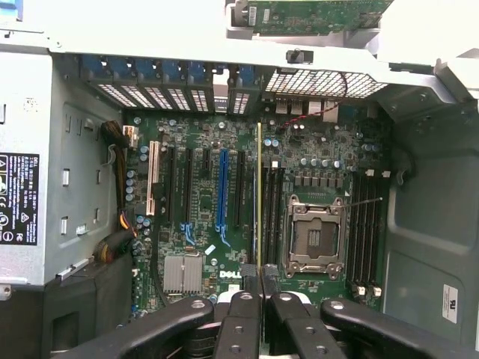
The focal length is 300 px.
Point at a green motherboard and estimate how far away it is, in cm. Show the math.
Position in the image: (280, 18)
Edges: (248, 17), (380, 17)
Apparent size = 380 - 248 = 132 px
Real size: about 14.5 cm
Depth = focal length * real size / apparent size = 300 * 14.5 / 132 = 33.0 cm
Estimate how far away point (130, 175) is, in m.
0.342
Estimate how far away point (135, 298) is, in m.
0.352
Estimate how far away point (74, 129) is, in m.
0.240
